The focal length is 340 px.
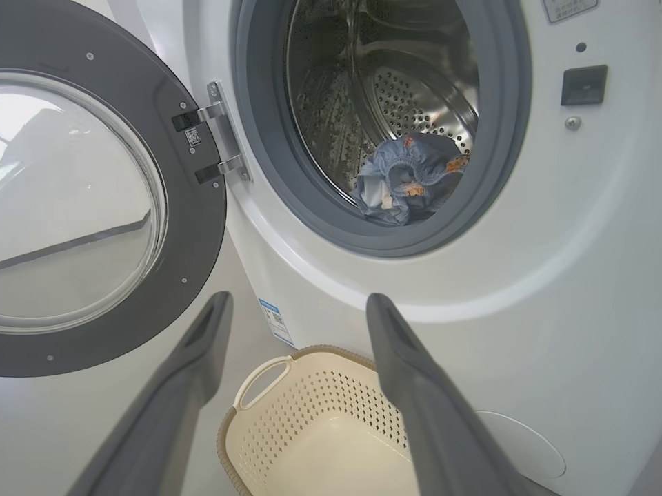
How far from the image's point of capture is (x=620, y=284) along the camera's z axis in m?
0.25

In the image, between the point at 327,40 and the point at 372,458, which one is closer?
the point at 372,458

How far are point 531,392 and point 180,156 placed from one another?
1.629 feet

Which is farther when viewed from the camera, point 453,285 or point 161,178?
point 161,178

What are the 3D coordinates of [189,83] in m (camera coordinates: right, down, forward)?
(-0.194, -0.227, 0.456)

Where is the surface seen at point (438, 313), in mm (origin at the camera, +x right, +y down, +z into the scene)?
(117, 73, 387)

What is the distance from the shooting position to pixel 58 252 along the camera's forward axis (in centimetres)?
38.8

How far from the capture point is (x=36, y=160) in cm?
35.0

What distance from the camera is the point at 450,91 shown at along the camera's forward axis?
63.2 cm

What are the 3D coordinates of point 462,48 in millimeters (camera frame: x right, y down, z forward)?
(205, -315, 581)

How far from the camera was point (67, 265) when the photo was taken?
399 millimetres

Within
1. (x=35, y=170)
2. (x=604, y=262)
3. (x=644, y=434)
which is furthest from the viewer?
(x=35, y=170)

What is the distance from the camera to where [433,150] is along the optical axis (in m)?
0.42

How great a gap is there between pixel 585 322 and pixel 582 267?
50 mm

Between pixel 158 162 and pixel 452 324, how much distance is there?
1.348 feet

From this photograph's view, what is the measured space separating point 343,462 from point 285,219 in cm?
38.8

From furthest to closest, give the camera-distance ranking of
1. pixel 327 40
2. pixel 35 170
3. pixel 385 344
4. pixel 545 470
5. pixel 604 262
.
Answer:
pixel 327 40
pixel 545 470
pixel 35 170
pixel 604 262
pixel 385 344

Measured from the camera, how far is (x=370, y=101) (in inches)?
29.24

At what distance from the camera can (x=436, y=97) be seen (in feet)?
2.14

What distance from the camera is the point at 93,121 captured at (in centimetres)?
37.1

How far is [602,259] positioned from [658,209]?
0.05 m

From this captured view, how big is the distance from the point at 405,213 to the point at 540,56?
0.707 ft

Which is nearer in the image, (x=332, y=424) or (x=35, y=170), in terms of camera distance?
(x=35, y=170)
